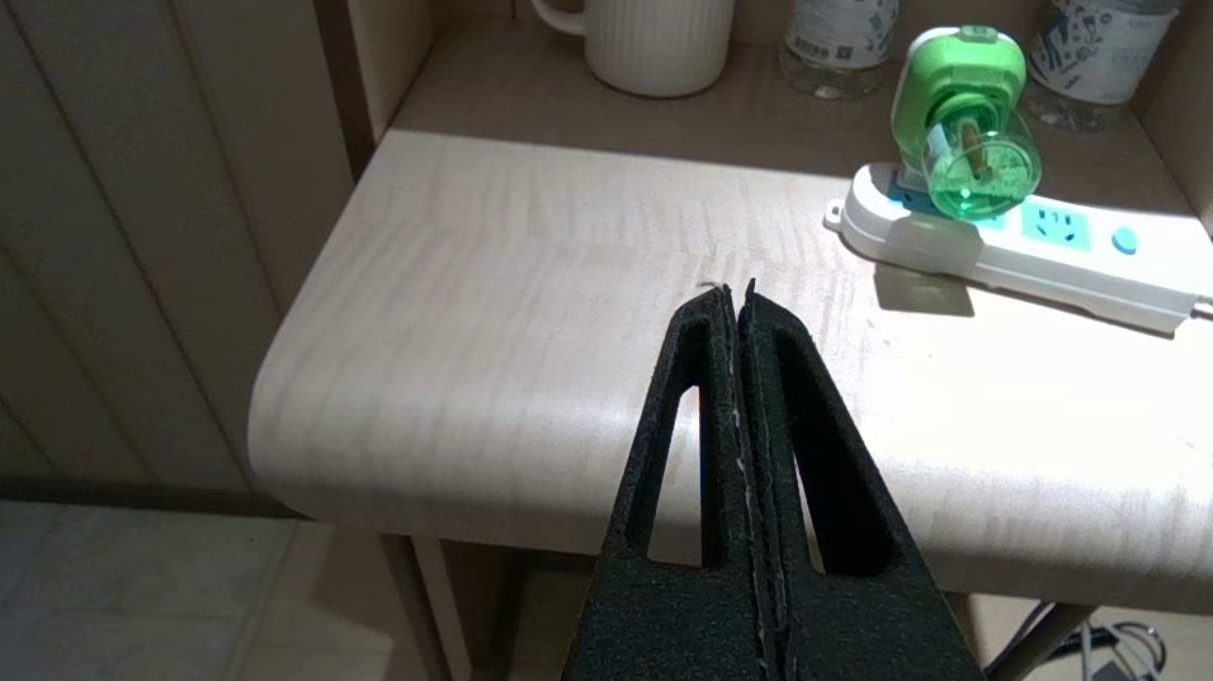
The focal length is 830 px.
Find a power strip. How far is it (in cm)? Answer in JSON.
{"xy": [1086, 256], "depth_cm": 39.5}
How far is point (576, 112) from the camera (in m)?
0.499
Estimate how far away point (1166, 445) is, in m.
0.357
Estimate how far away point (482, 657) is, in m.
1.057
